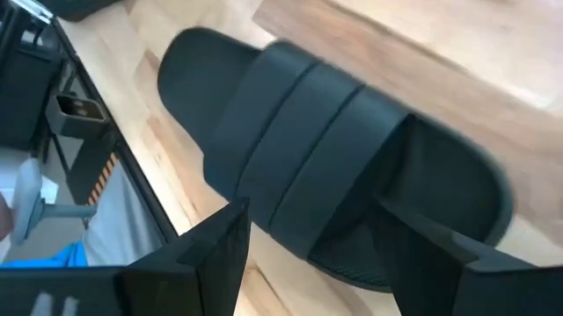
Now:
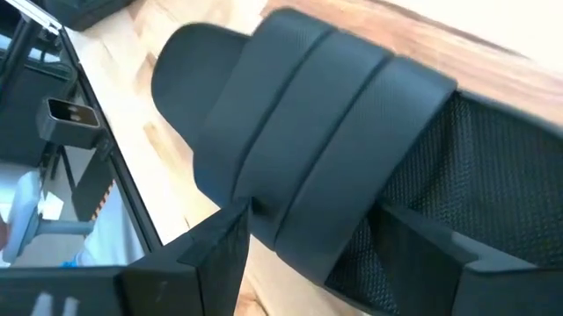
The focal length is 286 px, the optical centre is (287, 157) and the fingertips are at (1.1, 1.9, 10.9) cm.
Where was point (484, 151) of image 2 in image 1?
[431, 160]
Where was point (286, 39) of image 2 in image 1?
[280, 69]
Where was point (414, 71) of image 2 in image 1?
[378, 100]
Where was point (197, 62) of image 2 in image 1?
[198, 67]
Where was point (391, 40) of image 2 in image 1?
[365, 52]
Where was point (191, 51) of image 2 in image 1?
[192, 56]
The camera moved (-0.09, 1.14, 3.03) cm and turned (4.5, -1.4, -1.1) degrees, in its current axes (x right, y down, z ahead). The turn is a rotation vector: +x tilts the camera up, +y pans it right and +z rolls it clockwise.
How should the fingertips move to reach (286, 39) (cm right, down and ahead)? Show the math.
Same point in image 1: (280, 69)
Lens distortion: small
With the camera's turn undone = (280, 69) rotated by (-4.5, 1.4, 1.1) degrees = (289, 93)
Parallax in y = 93 - 39 = 54 px
Pixels from centre = 93 - 157 = -64 px
Depth = (focal length × move down - pixels from centre × move ahead) / parallax = (286 × 1.14 - (-64) × 3.03) / 54 = (326.04 - (-193.92)) / 54 = 519.96 / 54 = 9.6 cm
Right of the camera = (x - centre x) × depth / focal length = (286 - 287) × 9.6 / 286 = 0.0 cm
Down from the camera = (y - centre y) × depth / focal length = (39 - 157) × 9.6 / 286 = -4.0 cm
From the fingertips = (right, down, depth) - fingertips = (0.0, -4.0, 9.6) - (1.1, 1.9, 10.9) = (-1.1, -5.9, -1.3) cm
Would closing now pinch that exact spot? no
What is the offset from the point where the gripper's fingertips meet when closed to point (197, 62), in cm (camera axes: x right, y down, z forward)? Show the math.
Same point in image 1: (198, 67)
Lens distortion: small
With the camera's turn undone = (198, 67) rotated by (-4.5, 1.4, 1.1) degrees = (209, 90)
Parallax in y = 90 - 62 = 28 px
Pixels from centre = 90 - 157 = -67 px
Depth = (focal length × move down - pixels from centre × move ahead) / parallax = (286 × 1.14 - (-67) × 3.03) / 28 = (326.04 - (-203.01)) / 28 = 529.05 / 28 = 18.9 cm
Right of the camera = (x - centre x) × depth / focal length = (197 - 287) × 18.9 / 286 = -5.9 cm
Down from the camera = (y - centre y) × depth / focal length = (62 - 157) × 18.9 / 286 = -6.3 cm
From the fingertips = (right, down, depth) - fingertips = (-5.9, -6.3, 18.9) - (1.1, 1.9, 10.9) = (-7.0, -8.2, 8.0) cm
Would closing now pinch that exact spot? no
